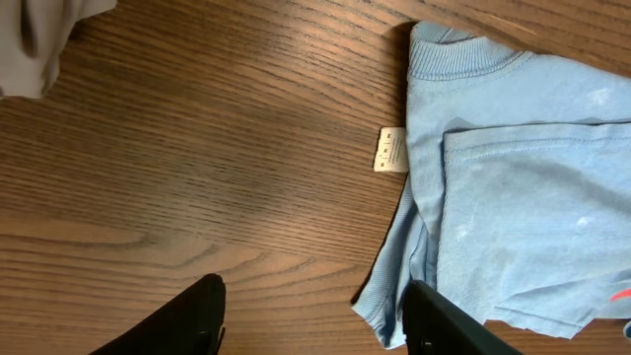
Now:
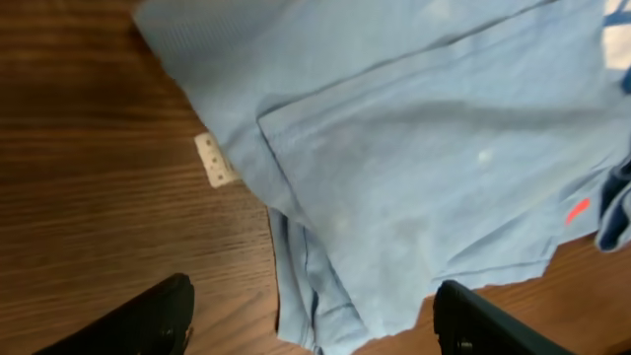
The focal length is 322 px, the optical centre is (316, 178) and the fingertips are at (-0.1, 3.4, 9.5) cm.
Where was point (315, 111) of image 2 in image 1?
[482, 142]
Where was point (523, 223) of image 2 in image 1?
[577, 287]
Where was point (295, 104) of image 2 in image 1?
[473, 131]
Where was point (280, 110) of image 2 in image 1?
[464, 133]
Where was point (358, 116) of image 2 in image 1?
[507, 157]
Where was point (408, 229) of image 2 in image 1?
[502, 257]
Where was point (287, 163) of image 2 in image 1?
[453, 174]
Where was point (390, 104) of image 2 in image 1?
[531, 155]
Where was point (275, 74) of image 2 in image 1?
[470, 105]
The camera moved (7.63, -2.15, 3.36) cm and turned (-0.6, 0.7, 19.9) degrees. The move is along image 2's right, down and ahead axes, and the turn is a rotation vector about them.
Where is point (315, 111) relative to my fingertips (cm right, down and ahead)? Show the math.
Match in image 1: (482, 142)
Lens distortion: small
Without the rotation = (482, 142) rotated by (0.6, -0.7, -19.9) degrees = (455, 85)
Disparity in x = 455 - 315 = 140 px
Pixels from centre = 455 - 316 = 139 px
Depth = (focal length · move right - pixels from centre · move ahead) / disparity = (322 · 7.63 - 139 · 3.36) / 140 = (2456.86 - 467.04) / 140 = 1989.82 / 140 = 14.2 cm
Right of the camera = (x - centre x) · depth / focal length = (315 - 316) · 14.2 / 322 = 0.0 cm
Down from the camera = (y - centre y) · depth / focal length = (111 - 178) · 14.2 / 322 = -3.0 cm
Offset = (right, down, depth) - fingertips = (0.0, -3.0, 14.2) - (-0.1, 3.4, 9.5) = (0.1, -6.4, 4.7) cm
If I closed now, would that point be between the fingertips? no
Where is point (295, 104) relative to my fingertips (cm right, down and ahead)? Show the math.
Match in image 1: (473, 131)
Lens distortion: small
Without the rotation = (473, 131) rotated by (0.6, -0.7, -19.9) degrees = (443, 78)
Disparity in x = 443 - 295 = 148 px
Pixels from centre = 443 - 316 = 127 px
Depth = (focal length · move right - pixels from centre · move ahead) / disparity = (322 · 7.63 - 127 · 3.36) / 148 = (2456.86 - 426.72) / 148 = 2030.14 / 148 = 13.7 cm
Right of the camera = (x - centre x) · depth / focal length = (295 - 316) · 13.7 / 322 = -0.9 cm
Down from the camera = (y - centre y) · depth / focal length = (104 - 178) · 13.7 / 322 = -3.1 cm
Offset = (right, down, depth) - fingertips = (-0.9, -3.1, 13.7) - (-0.1, 3.4, 9.5) = (-0.8, -6.5, 4.2) cm
If I closed now, would that point be between the fingertips? no
